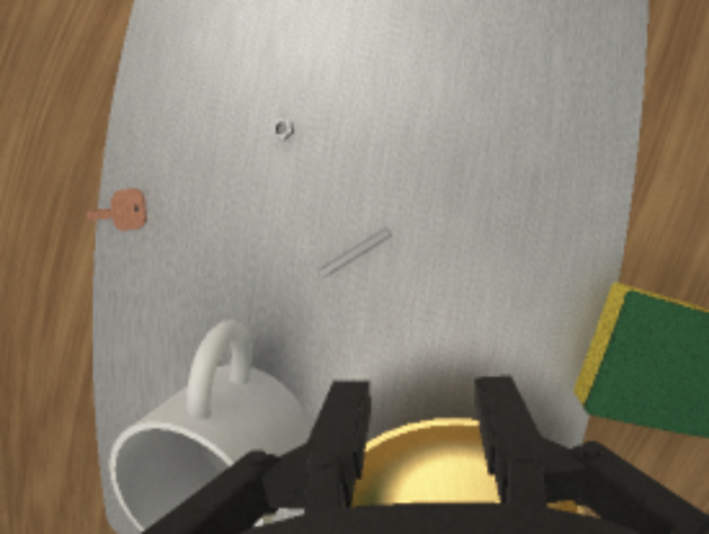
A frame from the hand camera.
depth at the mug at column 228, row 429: 0.206 m
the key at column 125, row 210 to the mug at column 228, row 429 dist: 0.139 m
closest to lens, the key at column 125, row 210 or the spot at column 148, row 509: the spot at column 148, row 509
